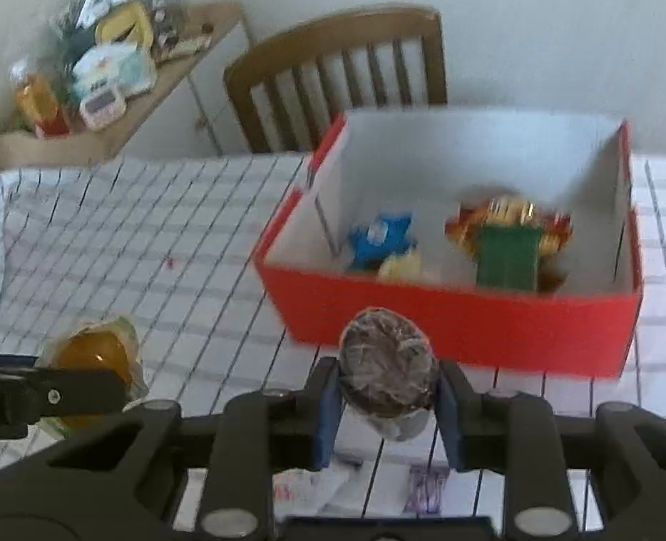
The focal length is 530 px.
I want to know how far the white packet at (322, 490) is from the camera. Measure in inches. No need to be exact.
14 in or so.
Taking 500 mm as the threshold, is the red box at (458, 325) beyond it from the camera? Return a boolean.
false
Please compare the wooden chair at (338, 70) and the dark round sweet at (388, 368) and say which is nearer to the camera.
The dark round sweet is closer.
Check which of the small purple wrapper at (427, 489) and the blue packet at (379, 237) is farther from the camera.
The blue packet is more distant.
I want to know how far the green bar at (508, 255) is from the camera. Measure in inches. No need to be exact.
It's about 15 in away.
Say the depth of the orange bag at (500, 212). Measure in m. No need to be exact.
Approximately 0.42 m.
